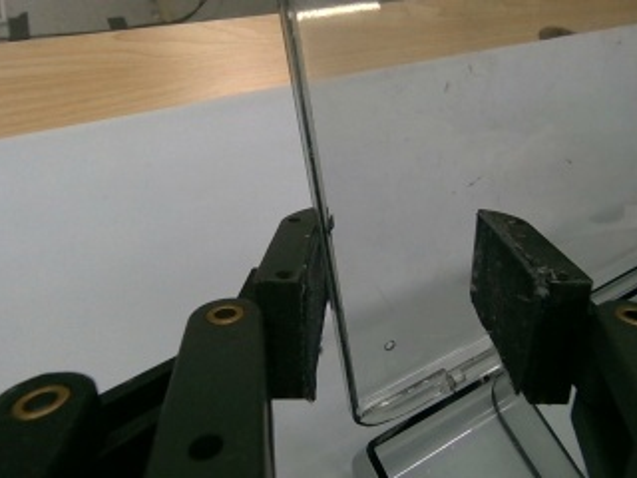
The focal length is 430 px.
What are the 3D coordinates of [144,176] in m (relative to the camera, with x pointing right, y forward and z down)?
(-0.083, 0.215, -0.030)

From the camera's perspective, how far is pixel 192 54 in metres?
0.286

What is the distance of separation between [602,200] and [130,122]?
0.718 ft

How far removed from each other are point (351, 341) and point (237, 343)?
3.4 cm

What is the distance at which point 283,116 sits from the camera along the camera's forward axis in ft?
0.802

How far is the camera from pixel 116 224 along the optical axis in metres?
0.200

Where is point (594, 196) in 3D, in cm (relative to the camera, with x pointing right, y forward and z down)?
(8.4, 12.4, -1.3)

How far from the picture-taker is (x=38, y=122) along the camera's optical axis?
0.243m

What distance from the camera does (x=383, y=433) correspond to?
0.503ft

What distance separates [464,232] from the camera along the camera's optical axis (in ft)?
0.316

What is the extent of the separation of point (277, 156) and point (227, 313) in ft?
0.539

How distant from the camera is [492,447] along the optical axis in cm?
15.3

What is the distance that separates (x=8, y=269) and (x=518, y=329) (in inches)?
7.62

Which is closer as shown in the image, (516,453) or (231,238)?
(516,453)

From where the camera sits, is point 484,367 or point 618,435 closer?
point 618,435

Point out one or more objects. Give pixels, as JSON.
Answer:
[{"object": "clear lid", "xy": [534, 150]}]

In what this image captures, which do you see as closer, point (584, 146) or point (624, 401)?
point (624, 401)

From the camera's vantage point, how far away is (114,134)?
0.747 feet
